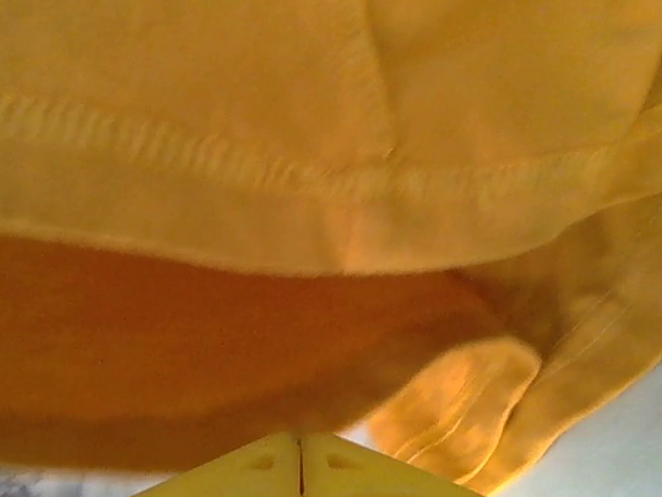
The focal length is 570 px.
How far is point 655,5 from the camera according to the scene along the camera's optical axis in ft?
0.43

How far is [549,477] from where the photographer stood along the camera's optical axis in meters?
0.16

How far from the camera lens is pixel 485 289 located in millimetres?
174

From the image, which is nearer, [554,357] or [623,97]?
[623,97]

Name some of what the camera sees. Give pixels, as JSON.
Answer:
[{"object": "lifted t-shirt", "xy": [193, 38]}]

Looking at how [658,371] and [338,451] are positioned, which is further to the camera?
[658,371]

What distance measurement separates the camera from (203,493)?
7.0cm

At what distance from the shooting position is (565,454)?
0.16 metres

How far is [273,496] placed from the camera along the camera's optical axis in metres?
0.07

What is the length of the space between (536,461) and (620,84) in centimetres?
10.4

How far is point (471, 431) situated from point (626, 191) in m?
0.09

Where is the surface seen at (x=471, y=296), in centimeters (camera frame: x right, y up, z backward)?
(4.1, -1.4, -17.2)

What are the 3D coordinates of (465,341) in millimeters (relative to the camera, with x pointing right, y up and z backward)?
(37, -25, -159)

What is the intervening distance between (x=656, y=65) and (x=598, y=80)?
1.5cm

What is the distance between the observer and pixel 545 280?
0.16 metres

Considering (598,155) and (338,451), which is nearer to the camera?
(338,451)

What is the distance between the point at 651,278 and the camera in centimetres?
14.3
